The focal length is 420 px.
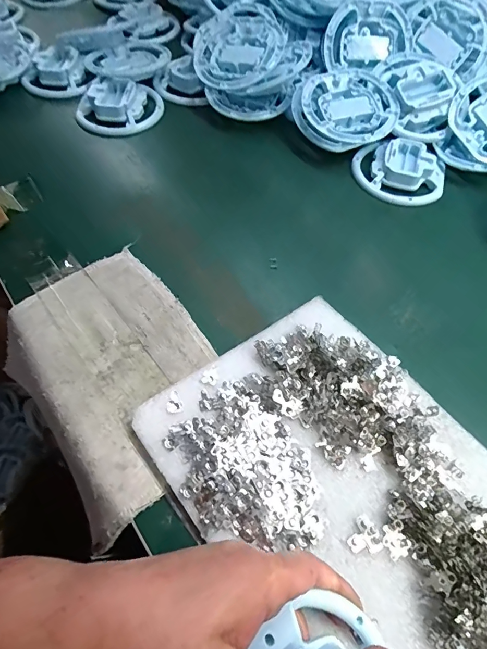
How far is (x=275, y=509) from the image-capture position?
10.34 inches

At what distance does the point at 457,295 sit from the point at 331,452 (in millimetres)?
195

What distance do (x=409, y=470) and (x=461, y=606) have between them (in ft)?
0.25

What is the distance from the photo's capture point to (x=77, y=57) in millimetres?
559

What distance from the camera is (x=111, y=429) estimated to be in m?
0.29

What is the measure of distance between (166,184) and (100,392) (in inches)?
14.10

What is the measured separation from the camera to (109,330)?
33.8 cm

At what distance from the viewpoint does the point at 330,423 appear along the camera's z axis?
0.950 ft

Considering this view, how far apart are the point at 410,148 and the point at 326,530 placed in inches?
16.11

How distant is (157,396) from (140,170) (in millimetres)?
331

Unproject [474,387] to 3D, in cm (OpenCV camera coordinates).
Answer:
(18.8, 5.1, 33.8)

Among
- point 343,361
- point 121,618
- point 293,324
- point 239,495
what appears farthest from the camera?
point 293,324

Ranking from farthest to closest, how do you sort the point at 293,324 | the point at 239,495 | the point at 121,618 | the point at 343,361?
the point at 293,324, the point at 343,361, the point at 239,495, the point at 121,618

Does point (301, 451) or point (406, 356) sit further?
point (406, 356)

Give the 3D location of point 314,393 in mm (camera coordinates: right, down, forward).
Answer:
(51, 50, 299)

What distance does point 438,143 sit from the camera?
0.47 metres

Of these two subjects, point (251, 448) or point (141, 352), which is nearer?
point (251, 448)

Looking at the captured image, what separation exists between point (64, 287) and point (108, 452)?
0.527ft

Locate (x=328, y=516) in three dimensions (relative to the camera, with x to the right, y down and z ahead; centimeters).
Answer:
(5.4, 12.3, 26.5)

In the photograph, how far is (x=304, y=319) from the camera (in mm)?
342

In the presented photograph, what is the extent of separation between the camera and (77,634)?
17.0cm

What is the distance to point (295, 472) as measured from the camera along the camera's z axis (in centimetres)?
27.5

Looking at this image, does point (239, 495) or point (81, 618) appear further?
point (239, 495)
